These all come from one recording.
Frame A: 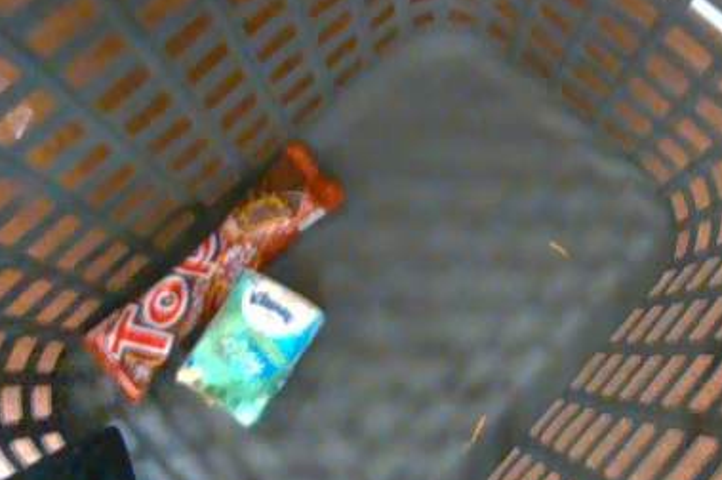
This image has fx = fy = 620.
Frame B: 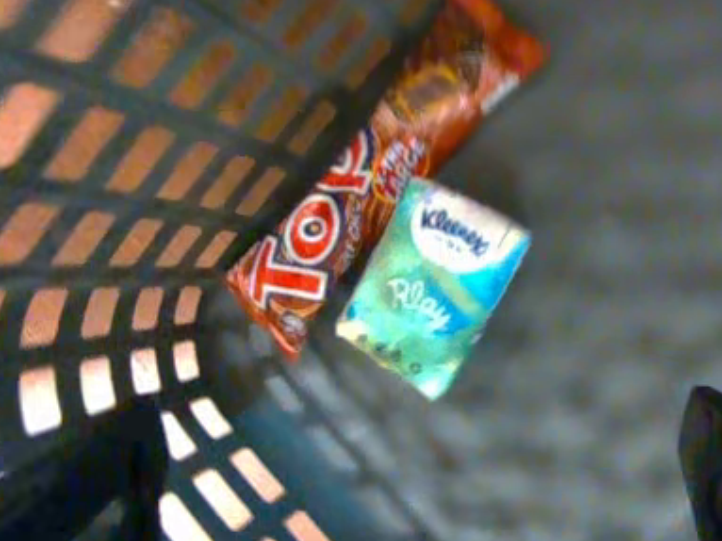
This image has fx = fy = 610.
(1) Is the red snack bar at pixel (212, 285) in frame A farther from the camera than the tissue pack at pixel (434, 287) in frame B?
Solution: Yes.
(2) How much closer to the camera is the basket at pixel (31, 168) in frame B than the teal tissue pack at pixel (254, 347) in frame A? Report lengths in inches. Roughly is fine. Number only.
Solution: 7
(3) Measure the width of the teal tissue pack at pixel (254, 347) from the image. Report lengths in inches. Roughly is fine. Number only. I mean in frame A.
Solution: 2
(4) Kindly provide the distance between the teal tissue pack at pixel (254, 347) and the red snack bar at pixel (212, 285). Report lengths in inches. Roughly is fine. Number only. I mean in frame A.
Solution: 2
